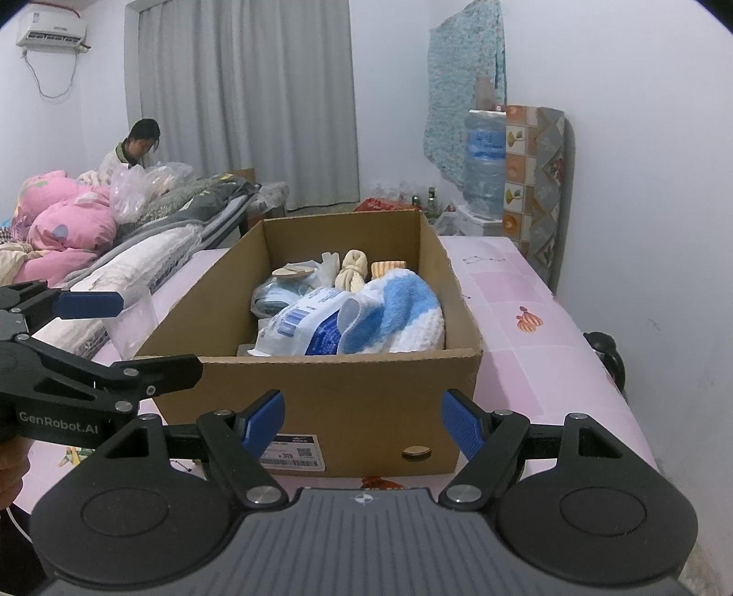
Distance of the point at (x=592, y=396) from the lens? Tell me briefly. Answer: The camera sees the point at (x=592, y=396) at a depth of 264 millimeters.
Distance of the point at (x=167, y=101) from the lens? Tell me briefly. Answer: The camera sees the point at (x=167, y=101) at a depth of 2206 millimeters.
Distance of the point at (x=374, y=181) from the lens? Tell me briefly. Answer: The camera sees the point at (x=374, y=181) at a depth of 2749 millimeters.
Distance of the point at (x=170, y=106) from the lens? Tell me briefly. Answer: The camera sees the point at (x=170, y=106) at a depth of 2230 millimeters.
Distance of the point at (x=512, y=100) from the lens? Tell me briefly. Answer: The camera sees the point at (x=512, y=100) at a depth of 1348 millimeters.
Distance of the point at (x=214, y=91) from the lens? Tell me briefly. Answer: The camera sees the point at (x=214, y=91) at a depth of 2223 millimeters.
